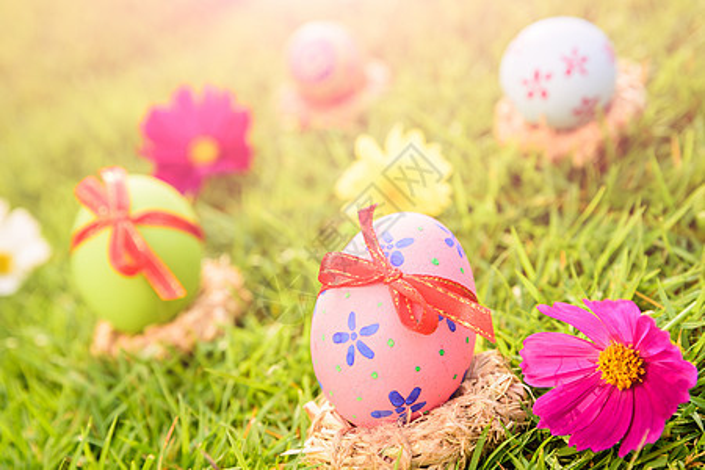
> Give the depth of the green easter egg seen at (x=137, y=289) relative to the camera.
32.6 cm
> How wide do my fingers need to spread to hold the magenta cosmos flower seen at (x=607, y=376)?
4.4 cm
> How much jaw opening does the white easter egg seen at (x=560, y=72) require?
4.1 cm
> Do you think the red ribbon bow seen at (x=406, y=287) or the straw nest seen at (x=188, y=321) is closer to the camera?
The red ribbon bow
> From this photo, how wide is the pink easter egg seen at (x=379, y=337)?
4.4 cm
